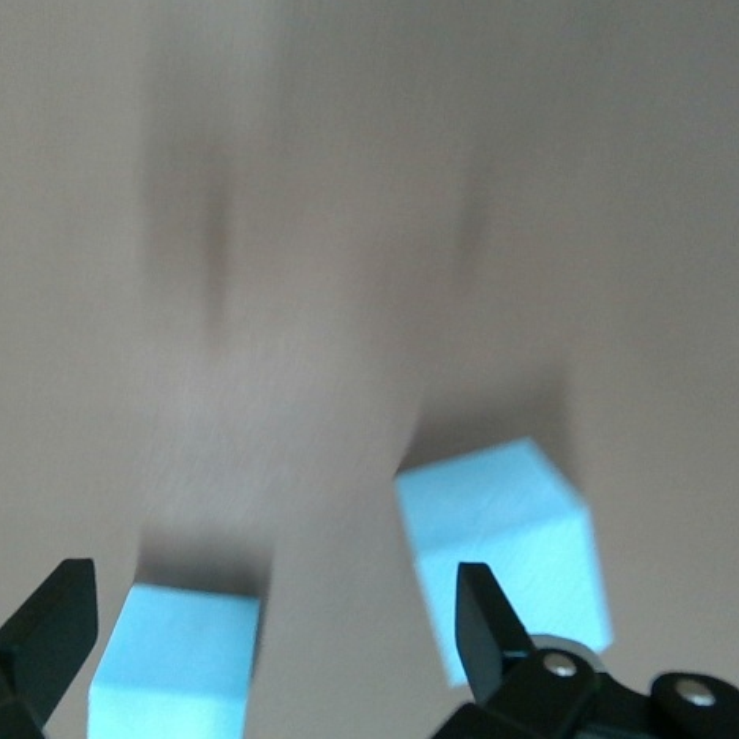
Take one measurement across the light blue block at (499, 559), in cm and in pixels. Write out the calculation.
True size ≈ 6.1 cm
Edges: (419, 580), (592, 537)
Size in pixels = √((592 − 419)² + (580 − 537)²) = 178 px
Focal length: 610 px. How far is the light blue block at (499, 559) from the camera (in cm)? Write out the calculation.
Depth = focal length × true size / size in pixels = 610 × 6.1 / 178 = 20.9 cm
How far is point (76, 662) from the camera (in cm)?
13.9
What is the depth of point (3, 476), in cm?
27.0
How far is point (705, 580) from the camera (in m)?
0.288
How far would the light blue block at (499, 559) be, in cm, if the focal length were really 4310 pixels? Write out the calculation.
Depth = focal length × true size / size in pixels = 4310 × 6.1 / 178 = 147.7 cm
